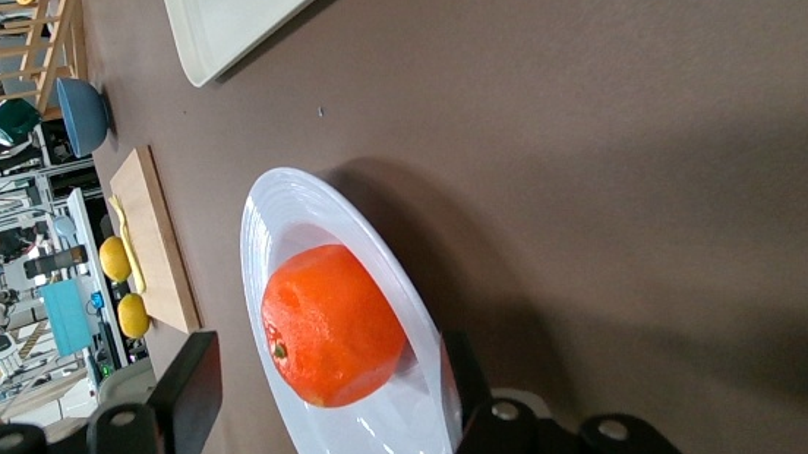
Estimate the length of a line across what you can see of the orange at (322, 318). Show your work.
Actual size ~ 7.2 cm
Endpoints: (288, 261), (368, 394)
Size in the image = sqrt((368 - 288)**2 + (394 - 261)**2) = 155 px
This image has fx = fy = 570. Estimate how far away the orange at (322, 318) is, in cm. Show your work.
Depth = focal length * actual size / size in the image = 570 * 7.2 / 155 = 26.5 cm
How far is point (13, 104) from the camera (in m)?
1.017
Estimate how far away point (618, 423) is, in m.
0.103
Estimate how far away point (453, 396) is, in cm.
13.0
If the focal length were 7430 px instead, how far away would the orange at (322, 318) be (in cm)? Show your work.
Depth = focal length * actual size / size in the image = 7430 * 7.2 / 155 = 345.1 cm
